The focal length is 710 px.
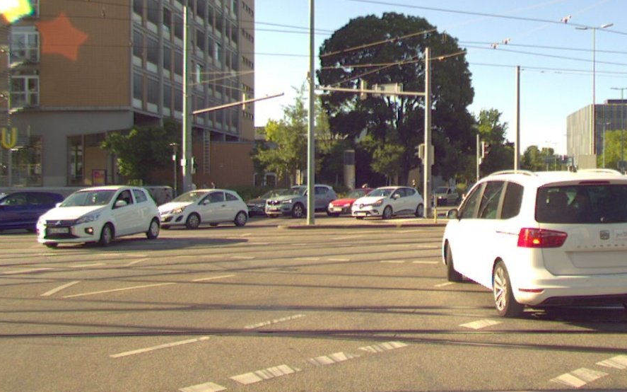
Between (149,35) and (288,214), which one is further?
(149,35)

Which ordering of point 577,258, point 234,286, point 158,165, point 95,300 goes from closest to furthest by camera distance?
point 577,258
point 95,300
point 234,286
point 158,165

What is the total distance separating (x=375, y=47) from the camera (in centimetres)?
7415

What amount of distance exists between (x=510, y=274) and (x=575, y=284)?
1.20 m

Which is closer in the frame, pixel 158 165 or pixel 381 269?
pixel 381 269

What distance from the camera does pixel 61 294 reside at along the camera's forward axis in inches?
415

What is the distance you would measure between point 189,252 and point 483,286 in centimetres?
972

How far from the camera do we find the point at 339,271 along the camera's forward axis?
43.2 ft

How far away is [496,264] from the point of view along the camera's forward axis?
831 centimetres

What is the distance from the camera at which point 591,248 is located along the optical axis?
22.5 ft

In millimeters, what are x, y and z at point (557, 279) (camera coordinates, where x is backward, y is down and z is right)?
(-6897, 814, 2448)

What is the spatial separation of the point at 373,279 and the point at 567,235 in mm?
5102

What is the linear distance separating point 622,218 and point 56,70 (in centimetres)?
6019

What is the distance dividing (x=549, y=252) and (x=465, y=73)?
67158mm

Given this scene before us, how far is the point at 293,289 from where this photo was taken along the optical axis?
1074 cm

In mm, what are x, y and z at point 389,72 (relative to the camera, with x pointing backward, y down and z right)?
(-71343, -12230, 7776)

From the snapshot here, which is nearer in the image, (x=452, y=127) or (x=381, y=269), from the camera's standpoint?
(x=381, y=269)

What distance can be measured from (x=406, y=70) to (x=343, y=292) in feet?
226

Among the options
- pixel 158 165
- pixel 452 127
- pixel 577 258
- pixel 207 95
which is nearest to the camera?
pixel 577 258

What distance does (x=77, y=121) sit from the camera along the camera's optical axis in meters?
61.2

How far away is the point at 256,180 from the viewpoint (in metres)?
57.7

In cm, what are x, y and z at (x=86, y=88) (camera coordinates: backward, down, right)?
(-6066, -874, -1872)

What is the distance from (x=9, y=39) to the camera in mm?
59684
